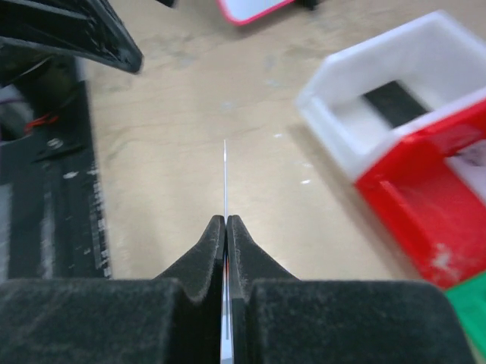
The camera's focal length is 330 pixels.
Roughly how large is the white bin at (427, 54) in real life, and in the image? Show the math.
True size ≈ 19.1 cm
Edges: (315, 134), (477, 38)
Apparent size = sqrt((477 - 315)^2 + (134 - 38)^2) = 188 px
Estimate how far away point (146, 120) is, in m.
0.440
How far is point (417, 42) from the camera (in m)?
0.372
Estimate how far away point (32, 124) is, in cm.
44.7
